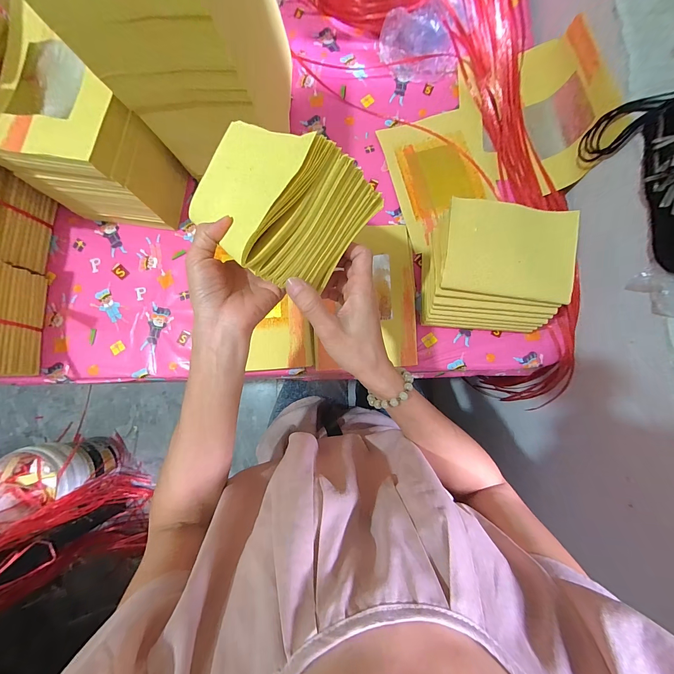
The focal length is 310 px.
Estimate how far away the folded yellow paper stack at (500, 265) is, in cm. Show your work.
Opposite edges: (422, 265), (575, 265)
Real span ≈ 20.6 cm
Span in pixels = 575 - 422 = 153 px
Depth = focal length · real span / span in pixels = 310 · 20.6 / 153 = 41.7 cm
